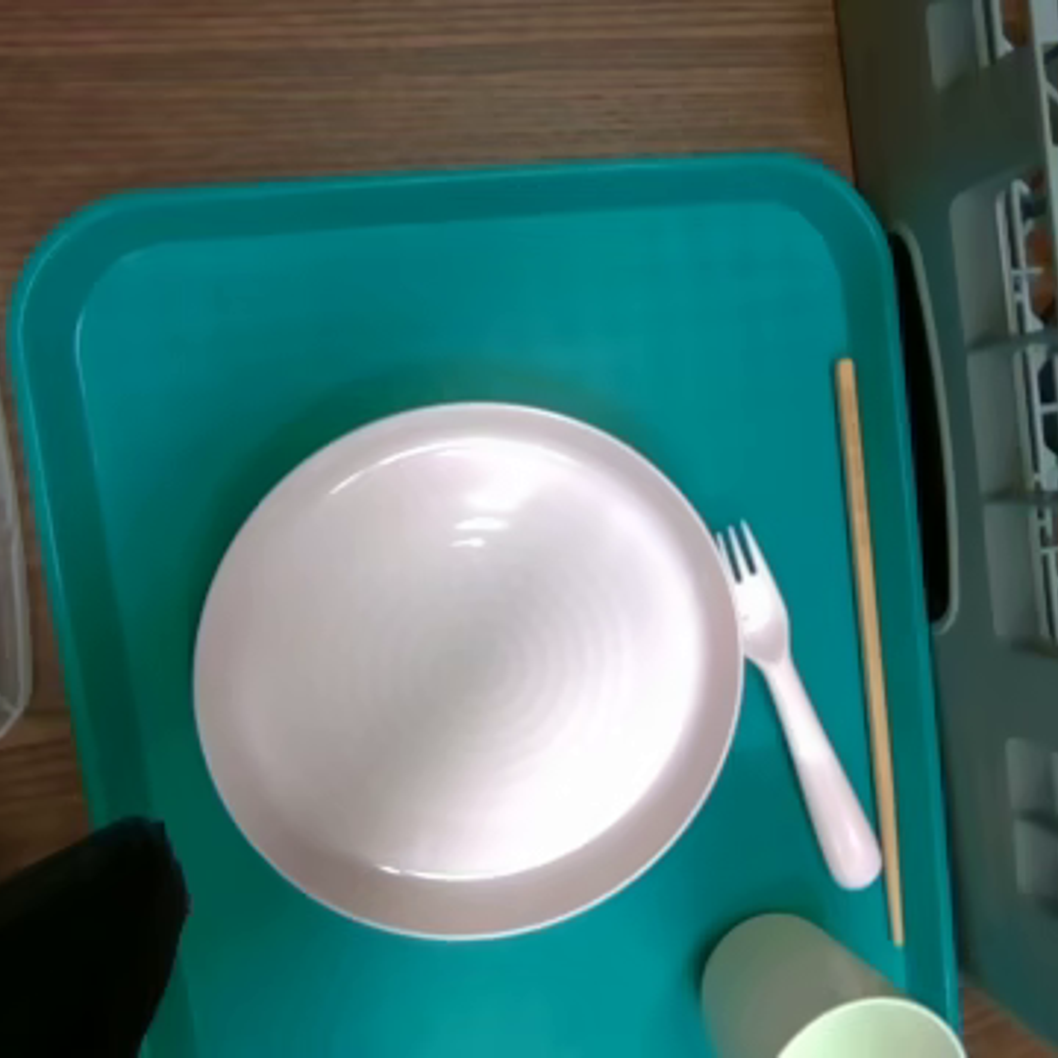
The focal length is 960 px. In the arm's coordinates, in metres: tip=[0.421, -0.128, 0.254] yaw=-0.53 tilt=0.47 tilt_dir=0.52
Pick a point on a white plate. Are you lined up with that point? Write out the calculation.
White plate: pixel (474, 665)
Going straight down, the gripper lands at: (458, 587)
Error right in the image ≈ 0.006 m
Error up in the image ≈ -0.028 m
Image right, in the arm's axes = (cos(yaw), sin(yaw)) = (cos(-0.53), sin(-0.53)) = (0.863, -0.506)
Image up, in the arm's axes = (-sin(yaw), cos(yaw)) = (0.506, 0.863)
Move = error right · image right + error up · image up = 0.006 · (0.863, -0.506) + (-0.028) · (0.506, 0.863) = (-0.009, -0.027) m
Goal = tip + move = (0.421, -0.128) + (-0.009, -0.027) = (0.412, -0.155) m
Distance to move = √((-0.009)² + (-0.027)²) = 0.028 m
Lined up (within 0.02 m)? 0.028 ≥ 0.02, so no
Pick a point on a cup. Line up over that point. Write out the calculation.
Cup: pixel (794, 1000)
Going straight down, the gripper lands at: (458, 587)
Error right in the image ≈ 0.103 m
Error up in the image ≈ -0.130 m
Image right, in the arm's axes = (cos(yaw), sin(yaw)) = (cos(-0.53), sin(-0.53)) = (0.863, -0.506)
Image up, in the arm's axes = (-sin(yaw), cos(yaw)) = (0.506, 0.863)
Move = error right · image right + error up · image up = 0.103 · (0.863, -0.506) + (-0.130) · (0.506, 0.863) = (0.023, -0.164) m
Goal = tip + move = (0.421, -0.128) + (0.023, -0.164) = (0.444, -0.292) m
Distance to move = √(0.023² + (-0.164)²) = 0.166 m
Lined up before moving (within 0.02 m)? 0.166 ≥ 0.02, so no
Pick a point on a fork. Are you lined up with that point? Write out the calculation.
Fork: pixel (841, 824)
Going straight down, the gripper lands at: (458, 587)
Error right in the image ≈ 0.148 m
Error up in the image ≈ -0.096 m
Image right, in the arm's axes = (cos(yaw), sin(yaw)) = (cos(-0.53), sin(-0.53)) = (0.863, -0.506)
Image up, in the arm's axes = (-sin(yaw), cos(yaw)) = (0.506, 0.863)
Move = error right · image right + error up · image up = 0.148 · (0.863, -0.506) + (-0.096) · (0.506, 0.863) = (0.079, -0.158) m
Goal = tip + move = (0.421, -0.128) + (0.079, -0.158) = (0.500, -0.286) m
Distance to move = √(0.079² + (-0.158)²) = 0.177 m
Lined up (within 0.02 m)? 0.177 ≥ 0.02, so no
